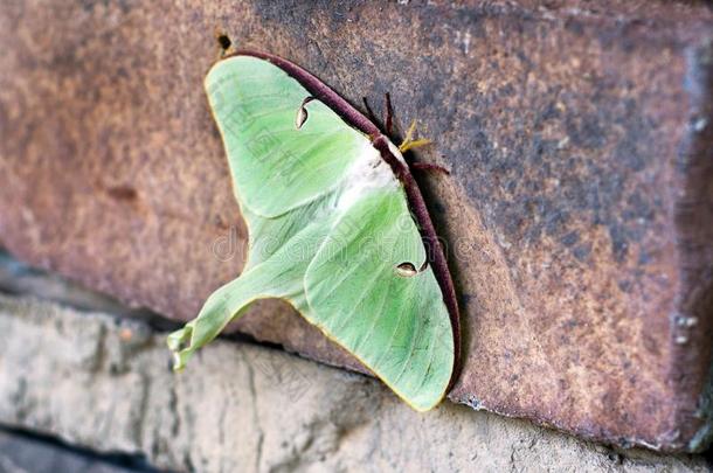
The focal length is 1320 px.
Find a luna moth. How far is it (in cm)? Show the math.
Location: (330, 229)
Edge pixels: (232, 54), (431, 404)
Apparent size = √((431 - 232)² + (404 - 54)²) = 403 px
Physical size ≈ 9.7 cm
Distance from the camera = focal length × physical size / apparent size = 1320 × 9.7 / 403 = 31.8 cm
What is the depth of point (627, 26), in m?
0.279
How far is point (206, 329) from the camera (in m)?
0.324
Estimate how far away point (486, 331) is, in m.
0.314
